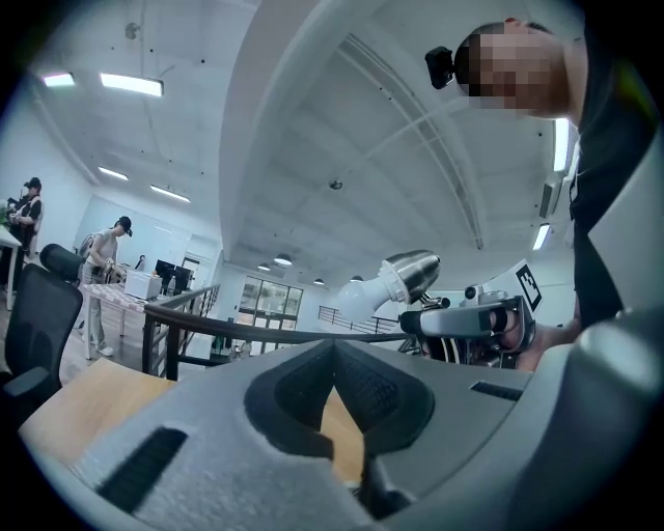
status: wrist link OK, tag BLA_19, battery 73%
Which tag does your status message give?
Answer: BLA_19
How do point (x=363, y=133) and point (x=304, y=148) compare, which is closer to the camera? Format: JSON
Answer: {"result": "point (x=363, y=133)"}
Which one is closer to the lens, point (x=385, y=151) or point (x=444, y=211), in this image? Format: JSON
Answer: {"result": "point (x=385, y=151)"}
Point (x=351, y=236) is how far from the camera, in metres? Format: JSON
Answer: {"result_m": 5.43}
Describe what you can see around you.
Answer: I'm in a bright, white-walled indoor space with ceiling lights, a dark railing and large windows in the background. A person in a dark top with a camera on their head is close by on the right, near a metallic lamp head with a white bulb. On the left there is a black office chair, and people are standing at tables further back.
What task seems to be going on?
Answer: Apparently handling a lamp's light bulb with hand-held grippers.
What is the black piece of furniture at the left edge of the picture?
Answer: It is an office chair with a headrest.
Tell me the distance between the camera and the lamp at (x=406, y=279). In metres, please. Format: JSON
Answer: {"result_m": 0.17}
